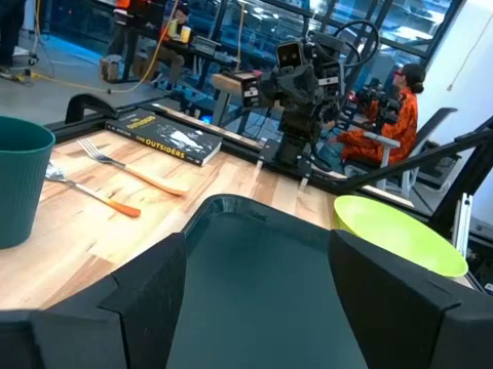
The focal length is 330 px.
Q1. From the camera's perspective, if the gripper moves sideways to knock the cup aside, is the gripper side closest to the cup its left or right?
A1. left

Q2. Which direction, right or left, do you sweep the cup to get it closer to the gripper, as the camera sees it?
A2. right

